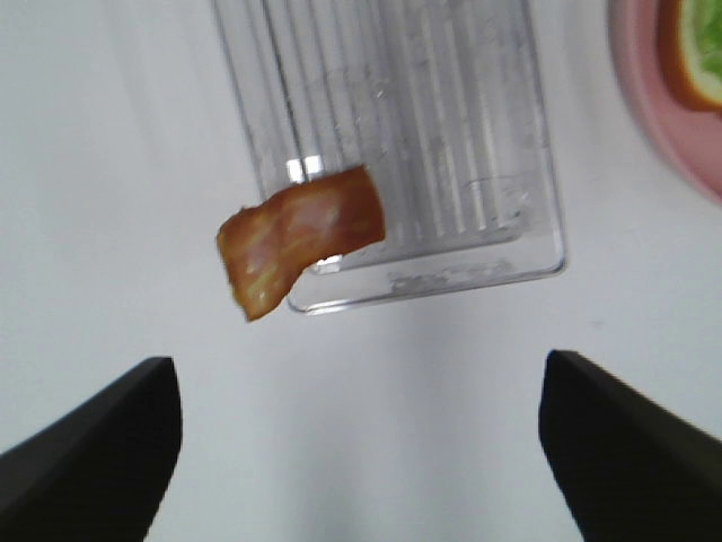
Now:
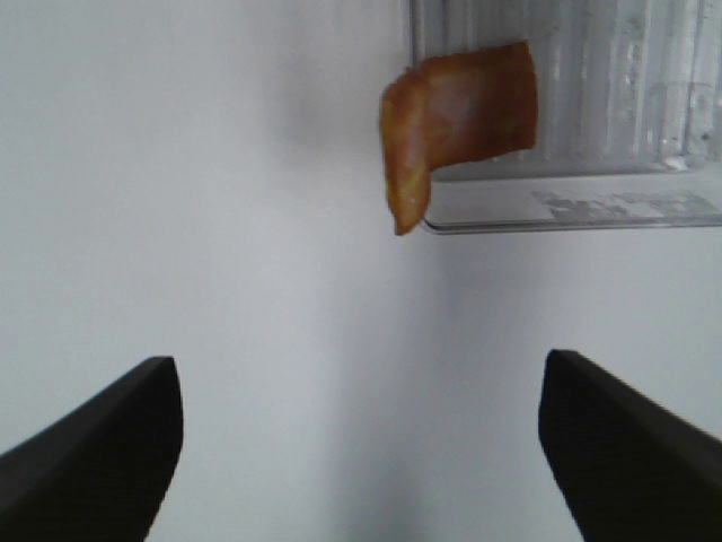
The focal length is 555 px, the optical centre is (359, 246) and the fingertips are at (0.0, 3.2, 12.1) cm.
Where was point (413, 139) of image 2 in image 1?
[255, 252]
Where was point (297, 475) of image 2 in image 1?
out of view
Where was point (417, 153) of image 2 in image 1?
[263, 260]
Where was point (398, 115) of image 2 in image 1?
[234, 240]
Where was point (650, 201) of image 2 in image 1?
[469, 269]
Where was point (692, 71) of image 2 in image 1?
[493, 169]
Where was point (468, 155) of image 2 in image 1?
[337, 251]
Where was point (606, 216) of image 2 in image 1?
[430, 286]
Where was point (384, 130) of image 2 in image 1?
[221, 252]
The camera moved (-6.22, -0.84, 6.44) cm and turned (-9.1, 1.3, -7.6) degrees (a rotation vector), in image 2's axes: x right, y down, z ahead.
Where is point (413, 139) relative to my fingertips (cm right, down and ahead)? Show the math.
In image 1: (255, 252)
Lens distortion: small
Corrected for the turn = (255, 252) rotated by (9.1, -1.3, 7.6) degrees = (247, 148)
Disparity in x = 247 - 413 = -166 px
Pixels from centre = 247 - 359 = -112 px
Depth = (focal length * move right - pixels from centre * move ahead) / disparity = (555 * (-6.22) - (-112) * 6.44) / (-166) = (-3452.1 - (-721.28)) / (-166) = -2730.82 / (-166) = 16.5 cm
Right of the camera = (x - centre x) * depth / focal length = (413 - 359) * 16.5 / 555 = 1.6 cm
Down from the camera = (y - centre y) * depth / focal length = (139 - 246) * 16.5 / 555 = -3.2 cm
From the fingertips = (right, down, depth) - fingertips = (1.6, -3.2, 16.5) - (0.0, 3.2, 12.1) = (1.6, -6.4, 4.4) cm
Is that point where the fingertips would close? no
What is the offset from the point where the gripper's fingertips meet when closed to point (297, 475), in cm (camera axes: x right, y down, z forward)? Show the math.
In image 1: out of view, so can't triangulate
Depth by eye: about 29.8 cm
Right of the camera = (x - centre x) * depth / focal length = (297 - 359) * 29.8 / 555 = -3.3 cm
Down from the camera = (y - centre y) * depth / focal length = (475 - 246) * 29.8 / 555 = 12.3 cm
From the fingertips = (right, down, depth) - fingertips = (-3.3, 12.3, 29.8) - (0.0, 3.2, 12.1) = (-3.3, 9.1, 17.7) cm
Is that point where the fingertips would close? no
